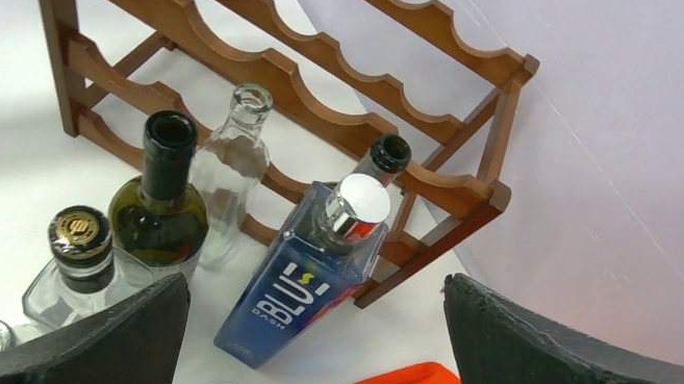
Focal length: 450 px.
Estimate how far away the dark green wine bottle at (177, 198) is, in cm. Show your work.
True size ≈ 5.8 cm
Opposite edges: (128, 182), (205, 208)
Size in the image = √((205 - 128)² + (208 - 182)²) = 81 px
Distance = focal length × true size / size in the image = 450 × 5.8 / 81 = 32.2 cm
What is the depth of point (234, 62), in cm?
36.2
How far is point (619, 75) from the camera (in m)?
0.45
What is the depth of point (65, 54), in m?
0.44
